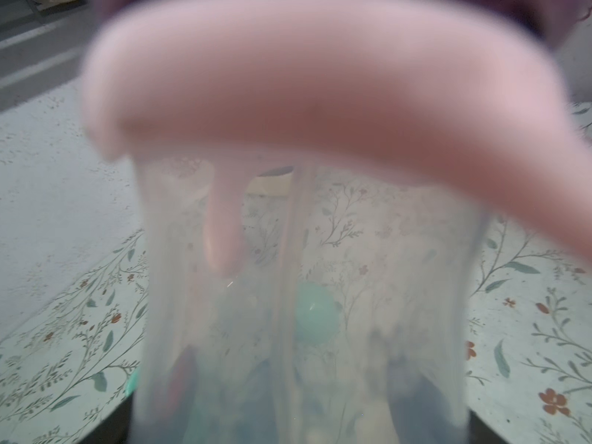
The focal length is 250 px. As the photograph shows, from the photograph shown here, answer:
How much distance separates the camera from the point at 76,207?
0.49 m

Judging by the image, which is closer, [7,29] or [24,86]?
[7,29]

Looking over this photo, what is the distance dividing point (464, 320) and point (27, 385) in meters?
0.59

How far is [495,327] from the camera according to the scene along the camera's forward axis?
245 mm

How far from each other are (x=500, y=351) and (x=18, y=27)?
0.70 m

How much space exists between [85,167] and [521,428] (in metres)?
0.70

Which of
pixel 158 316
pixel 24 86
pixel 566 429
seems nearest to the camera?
pixel 566 429

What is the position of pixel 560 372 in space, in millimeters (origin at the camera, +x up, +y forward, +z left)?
(-120, 211, -227)

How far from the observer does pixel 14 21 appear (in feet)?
1.11

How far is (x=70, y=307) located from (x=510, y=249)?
2.230ft

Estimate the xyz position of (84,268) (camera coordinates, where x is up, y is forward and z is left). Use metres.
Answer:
(-0.091, 0.522, 0.441)

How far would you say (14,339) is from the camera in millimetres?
432

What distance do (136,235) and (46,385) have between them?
10.18 inches

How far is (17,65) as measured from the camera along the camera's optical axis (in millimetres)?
388

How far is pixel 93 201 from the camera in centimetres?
50.5

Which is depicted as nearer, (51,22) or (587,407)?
(587,407)

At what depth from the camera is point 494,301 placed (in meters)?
0.26

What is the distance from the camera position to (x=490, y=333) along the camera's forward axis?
0.797ft

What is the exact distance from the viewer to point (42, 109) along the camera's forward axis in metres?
0.42

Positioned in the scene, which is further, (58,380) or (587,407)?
(58,380)

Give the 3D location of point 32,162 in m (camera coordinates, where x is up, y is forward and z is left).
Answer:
(0.097, 0.428, 0.454)

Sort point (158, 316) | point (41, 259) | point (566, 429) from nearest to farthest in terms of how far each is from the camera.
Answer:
1. point (566, 429)
2. point (158, 316)
3. point (41, 259)

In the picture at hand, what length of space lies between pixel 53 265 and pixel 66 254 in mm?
26
